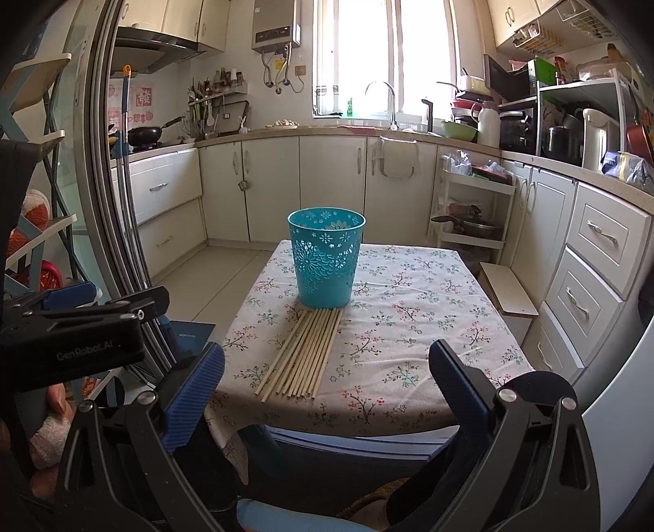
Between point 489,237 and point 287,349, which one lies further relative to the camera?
point 489,237

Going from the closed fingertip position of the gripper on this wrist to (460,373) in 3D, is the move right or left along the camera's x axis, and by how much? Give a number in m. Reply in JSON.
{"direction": "right", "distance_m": 0.050}

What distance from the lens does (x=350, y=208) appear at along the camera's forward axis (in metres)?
1.354

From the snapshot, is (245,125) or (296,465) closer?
(296,465)

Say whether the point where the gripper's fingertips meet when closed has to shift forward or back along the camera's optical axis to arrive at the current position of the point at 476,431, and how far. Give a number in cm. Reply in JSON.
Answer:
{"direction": "back", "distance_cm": 6.7}

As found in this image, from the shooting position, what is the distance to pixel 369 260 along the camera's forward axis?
619mm

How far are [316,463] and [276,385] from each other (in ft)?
1.417

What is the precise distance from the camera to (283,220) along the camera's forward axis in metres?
1.483

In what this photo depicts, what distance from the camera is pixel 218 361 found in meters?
0.099

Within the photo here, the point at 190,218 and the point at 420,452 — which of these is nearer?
the point at 420,452

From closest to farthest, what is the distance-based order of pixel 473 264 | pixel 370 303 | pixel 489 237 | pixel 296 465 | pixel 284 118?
pixel 370 303 < pixel 296 465 < pixel 489 237 < pixel 473 264 < pixel 284 118

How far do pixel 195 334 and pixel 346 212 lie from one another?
84.6 centimetres

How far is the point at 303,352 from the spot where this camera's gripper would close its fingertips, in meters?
0.243

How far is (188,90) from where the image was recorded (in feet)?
4.734

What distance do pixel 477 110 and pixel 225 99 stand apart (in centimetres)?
180.8

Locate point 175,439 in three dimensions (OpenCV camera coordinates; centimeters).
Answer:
(-5.1, 5.5, 5.9)

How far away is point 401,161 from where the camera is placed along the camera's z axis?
1057 millimetres

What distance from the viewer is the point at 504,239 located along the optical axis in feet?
3.241

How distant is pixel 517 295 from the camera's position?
0.761m

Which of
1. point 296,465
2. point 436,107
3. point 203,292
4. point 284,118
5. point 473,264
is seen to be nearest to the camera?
point 296,465

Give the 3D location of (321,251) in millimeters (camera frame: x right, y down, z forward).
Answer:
(-9, -35, 385)

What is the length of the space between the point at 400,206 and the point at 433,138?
0.419 meters

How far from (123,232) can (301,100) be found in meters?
1.643

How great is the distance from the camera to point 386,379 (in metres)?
0.312

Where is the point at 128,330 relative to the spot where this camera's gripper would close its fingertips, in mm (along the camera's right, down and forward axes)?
(-86, -13, -49)

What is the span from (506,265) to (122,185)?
1525 millimetres

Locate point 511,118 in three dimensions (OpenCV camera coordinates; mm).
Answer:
(1126, -957, 1004)
